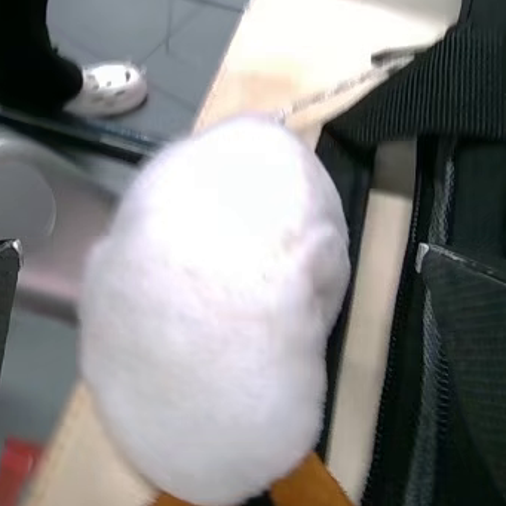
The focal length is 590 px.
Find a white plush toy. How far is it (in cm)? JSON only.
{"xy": [215, 287], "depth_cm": 10.6}
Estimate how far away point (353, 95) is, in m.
0.176
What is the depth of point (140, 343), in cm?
11.0
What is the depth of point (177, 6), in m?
1.215
